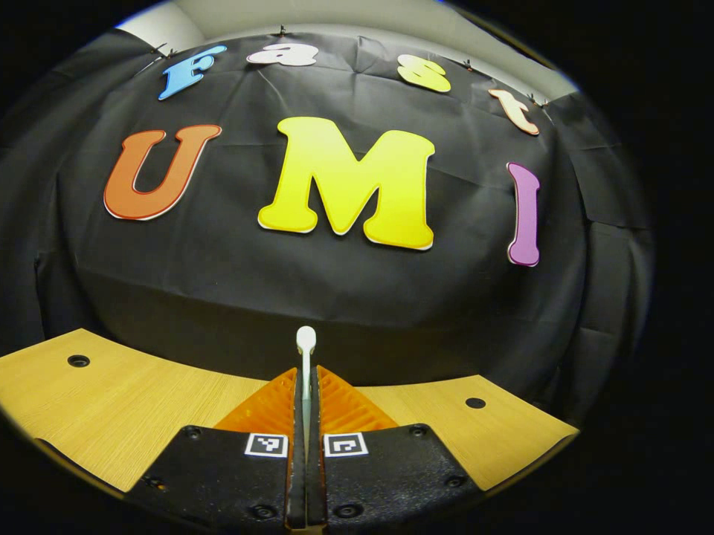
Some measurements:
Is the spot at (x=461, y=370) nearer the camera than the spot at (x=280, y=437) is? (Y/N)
N.

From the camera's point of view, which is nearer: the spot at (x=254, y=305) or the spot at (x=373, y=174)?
The spot at (x=254, y=305).

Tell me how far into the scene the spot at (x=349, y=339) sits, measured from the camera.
37.2 centimeters.

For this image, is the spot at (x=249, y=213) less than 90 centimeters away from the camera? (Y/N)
Y.

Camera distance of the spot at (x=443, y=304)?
41.6 centimeters.

